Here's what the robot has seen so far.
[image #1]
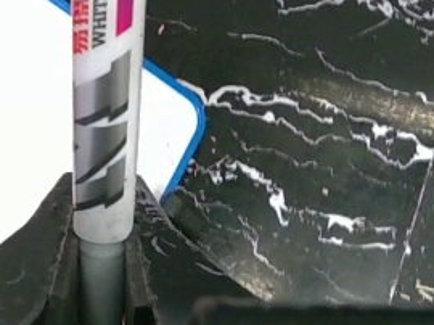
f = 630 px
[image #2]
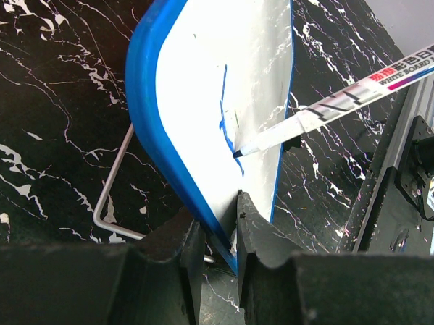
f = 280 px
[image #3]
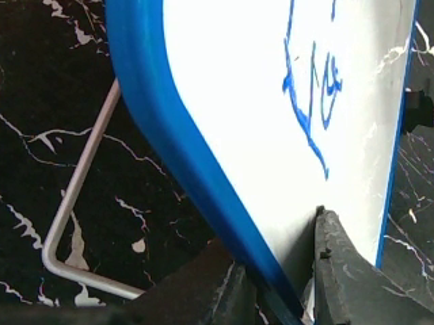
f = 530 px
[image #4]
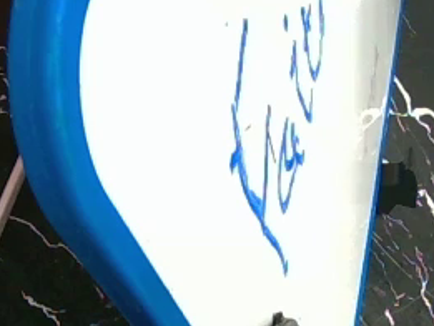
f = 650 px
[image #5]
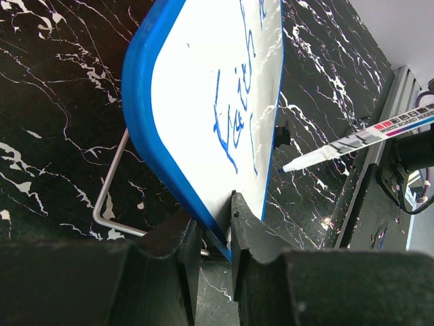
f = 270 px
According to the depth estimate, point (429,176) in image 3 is 318 millimetres from the camera.
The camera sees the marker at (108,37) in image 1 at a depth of 85 millimetres.
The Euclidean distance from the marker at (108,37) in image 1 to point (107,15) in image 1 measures 3 millimetres.
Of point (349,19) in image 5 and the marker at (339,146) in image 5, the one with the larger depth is point (349,19) in image 5.
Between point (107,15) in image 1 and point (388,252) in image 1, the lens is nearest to point (107,15) in image 1.
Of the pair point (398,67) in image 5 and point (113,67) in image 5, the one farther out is point (398,67) in image 5.
